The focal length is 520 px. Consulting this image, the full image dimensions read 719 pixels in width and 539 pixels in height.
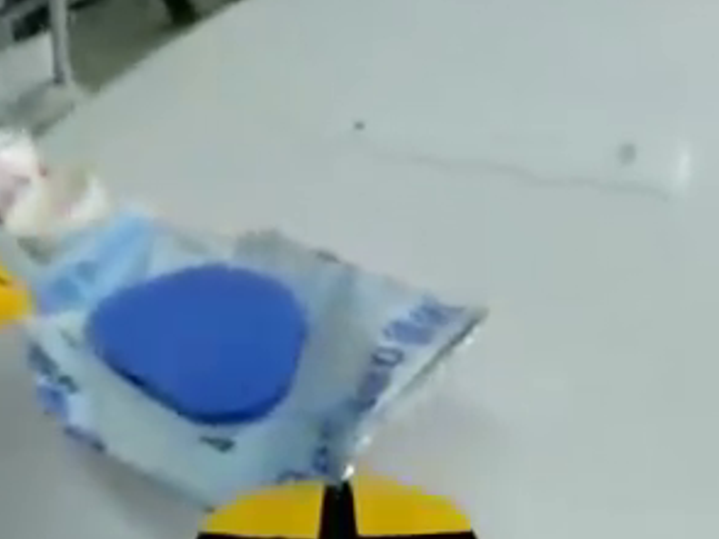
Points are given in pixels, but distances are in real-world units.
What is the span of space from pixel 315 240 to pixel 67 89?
58.84 inches

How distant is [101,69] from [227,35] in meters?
3.47

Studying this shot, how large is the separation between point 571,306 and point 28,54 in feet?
6.85

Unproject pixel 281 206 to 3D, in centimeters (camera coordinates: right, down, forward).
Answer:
(-5.1, -4.2, 33.4)

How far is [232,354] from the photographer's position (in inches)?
6.87

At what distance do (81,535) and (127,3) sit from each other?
14.307ft

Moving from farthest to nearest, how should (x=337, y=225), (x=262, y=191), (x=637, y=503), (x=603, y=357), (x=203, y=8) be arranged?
1. (x=203, y=8)
2. (x=262, y=191)
3. (x=337, y=225)
4. (x=603, y=357)
5. (x=637, y=503)

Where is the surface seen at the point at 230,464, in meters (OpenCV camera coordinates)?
(-0.040, 0.062, 0.150)

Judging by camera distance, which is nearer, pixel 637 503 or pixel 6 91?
pixel 637 503

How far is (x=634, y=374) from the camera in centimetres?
19.1

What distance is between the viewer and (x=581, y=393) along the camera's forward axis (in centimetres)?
19.3

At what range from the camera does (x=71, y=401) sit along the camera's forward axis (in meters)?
0.18

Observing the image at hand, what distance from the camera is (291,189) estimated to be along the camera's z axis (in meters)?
0.34

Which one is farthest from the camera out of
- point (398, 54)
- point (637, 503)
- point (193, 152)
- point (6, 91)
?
point (6, 91)

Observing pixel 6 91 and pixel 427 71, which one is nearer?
pixel 427 71

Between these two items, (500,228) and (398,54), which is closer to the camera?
(500,228)

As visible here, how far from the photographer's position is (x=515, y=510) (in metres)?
0.17

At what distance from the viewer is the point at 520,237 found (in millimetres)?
262

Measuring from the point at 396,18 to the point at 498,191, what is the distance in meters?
0.35

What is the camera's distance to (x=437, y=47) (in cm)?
45.8

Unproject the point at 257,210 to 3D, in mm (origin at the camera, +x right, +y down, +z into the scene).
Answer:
(-67, -39, 335)

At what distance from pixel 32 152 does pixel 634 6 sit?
1.909 feet

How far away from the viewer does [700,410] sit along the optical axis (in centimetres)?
17.0
